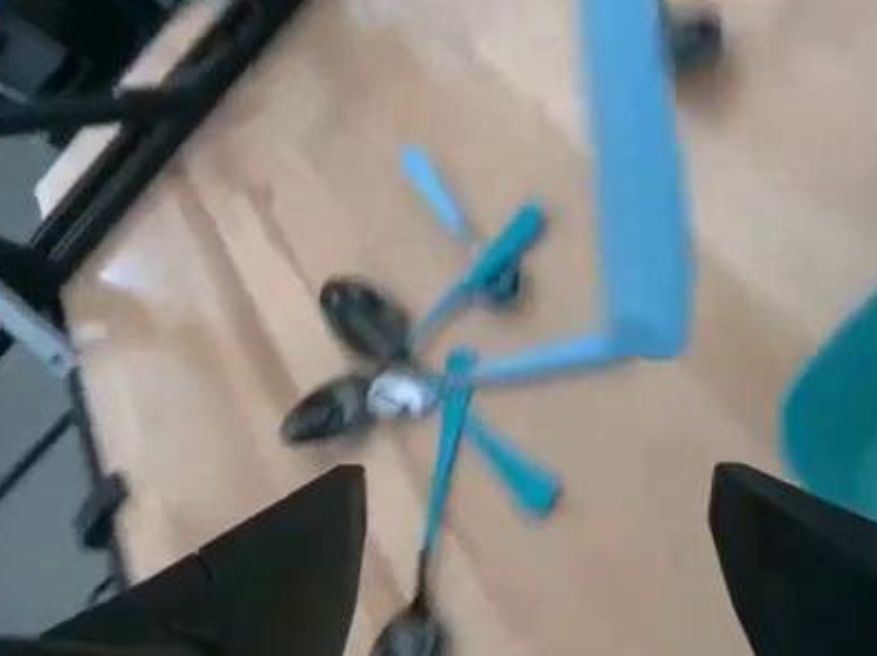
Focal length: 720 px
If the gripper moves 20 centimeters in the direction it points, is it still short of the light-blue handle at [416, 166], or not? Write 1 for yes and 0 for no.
1
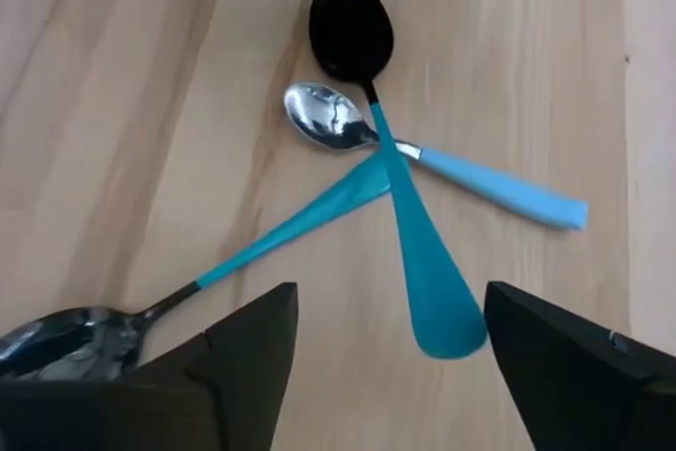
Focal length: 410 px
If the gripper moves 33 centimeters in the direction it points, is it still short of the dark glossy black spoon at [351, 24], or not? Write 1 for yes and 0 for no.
0
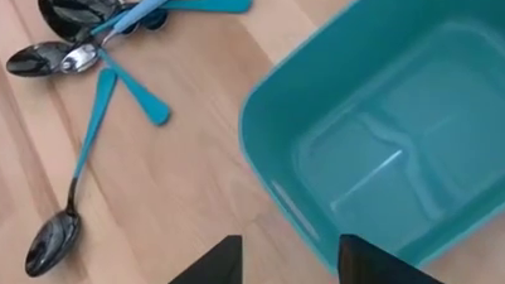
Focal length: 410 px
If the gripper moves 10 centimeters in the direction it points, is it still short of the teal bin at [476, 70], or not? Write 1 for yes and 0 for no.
1
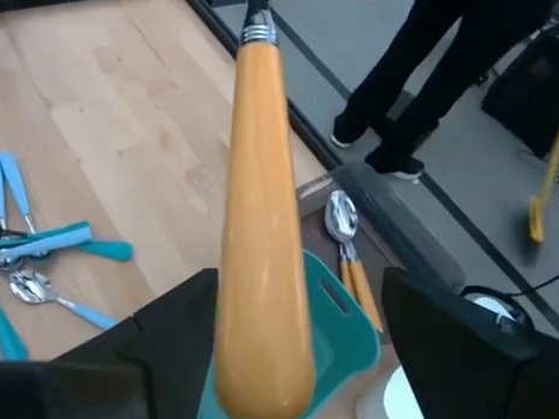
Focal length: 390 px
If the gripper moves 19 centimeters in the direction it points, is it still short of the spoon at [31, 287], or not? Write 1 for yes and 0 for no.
1
